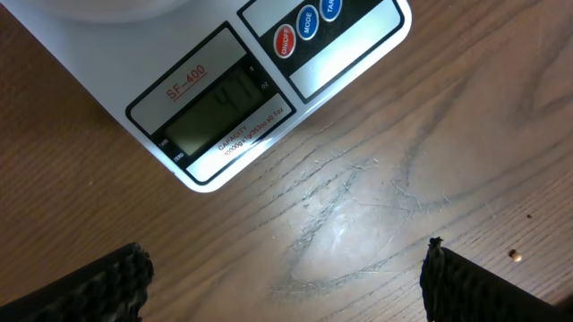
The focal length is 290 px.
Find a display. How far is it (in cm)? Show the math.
Location: (229, 102)
Endpoints: (177, 145), (252, 83)
Size in pixels = √((252 − 177)² + (145 − 83)²) = 97 px
Actual size ≈ 5.1 cm
Depth = focal length × actual size ÷ size in pixels = 290 × 5.1 ÷ 97 = 15.2 cm
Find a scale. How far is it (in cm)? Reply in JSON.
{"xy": [209, 74], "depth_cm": 14.3}
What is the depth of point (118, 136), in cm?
16.6
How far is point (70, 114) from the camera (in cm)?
16.0
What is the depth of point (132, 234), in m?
0.18
